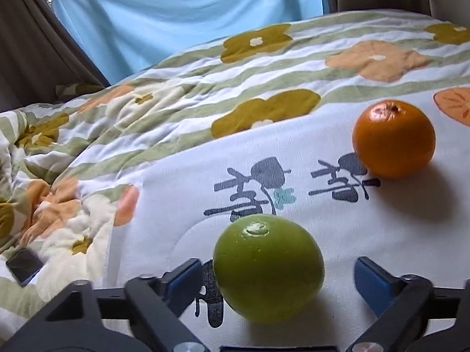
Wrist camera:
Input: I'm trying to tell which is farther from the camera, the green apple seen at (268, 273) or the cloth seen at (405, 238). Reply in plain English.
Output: Out of the green apple seen at (268, 273) and the cloth seen at (405, 238), the one further from the camera is the cloth.
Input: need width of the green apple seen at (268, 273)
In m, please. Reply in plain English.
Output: The breadth of the green apple seen at (268, 273) is about 0.052 metres.
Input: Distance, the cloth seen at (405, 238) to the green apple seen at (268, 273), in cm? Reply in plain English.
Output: The Euclidean distance from the cloth seen at (405, 238) to the green apple seen at (268, 273) measures 9.8 centimetres.
